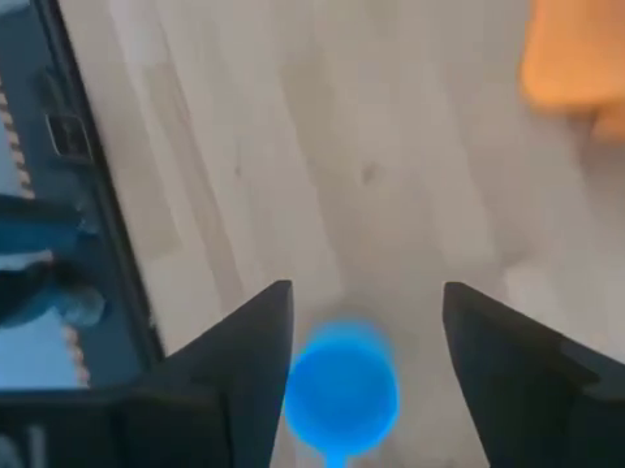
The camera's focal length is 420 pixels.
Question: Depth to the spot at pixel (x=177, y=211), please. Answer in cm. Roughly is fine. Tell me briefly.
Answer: It's roughly 42 centimeters from the lens.

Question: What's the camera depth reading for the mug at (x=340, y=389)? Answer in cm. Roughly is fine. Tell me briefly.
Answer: Maybe 33 centimeters.

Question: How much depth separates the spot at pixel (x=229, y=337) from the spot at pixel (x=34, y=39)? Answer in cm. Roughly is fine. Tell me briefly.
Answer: The spot at pixel (x=34, y=39) sits 36 centimeters further back.

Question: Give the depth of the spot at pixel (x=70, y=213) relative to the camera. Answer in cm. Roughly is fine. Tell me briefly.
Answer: About 42 centimeters from the camera.

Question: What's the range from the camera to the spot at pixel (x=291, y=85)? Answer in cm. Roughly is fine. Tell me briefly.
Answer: About 40 centimeters.

